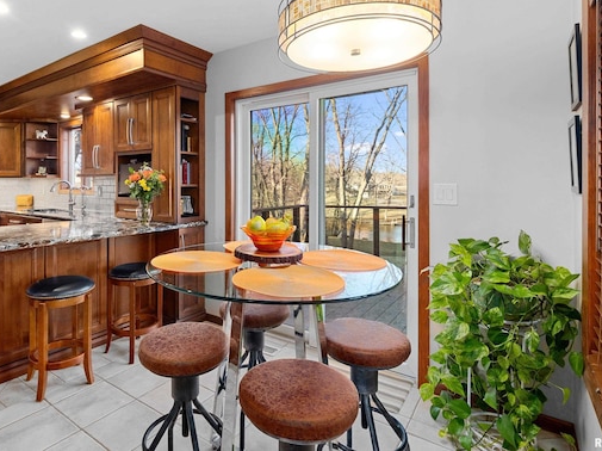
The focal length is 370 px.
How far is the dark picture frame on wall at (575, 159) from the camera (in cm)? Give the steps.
Opposite edges: (574, 114), (576, 193)
True size ≈ 36.0 cm
Size in the image = √((576 - 574)² + (193 - 114)²) = 79 px
Distance = focal length × true size / size in the image = 370 × 36.0 / 79 = 168.6 cm
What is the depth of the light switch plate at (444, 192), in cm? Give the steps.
Opposite edges: (431, 194), (457, 194)
True size ≈ 16.2 cm
Size in the image = 457 - 431 = 26 px
Distance = focal length × true size / size in the image = 370 × 16.2 / 26 = 230.5 cm
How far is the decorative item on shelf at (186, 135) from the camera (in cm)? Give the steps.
Opposite edges: (186, 123), (186, 152)
True size ≈ 28.6 cm
Size in the image = 152 - 123 = 29 px
Distance = focal length × true size / size in the image = 370 × 28.6 / 29 = 364.9 cm
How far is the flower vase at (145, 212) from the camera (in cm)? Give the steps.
Opposite edges: (145, 202), (145, 225)
True size ≈ 20.7 cm
Size in the image = 225 - 202 = 23 px
Distance = focal length × true size / size in the image = 370 × 20.7 / 23 = 333.0 cm
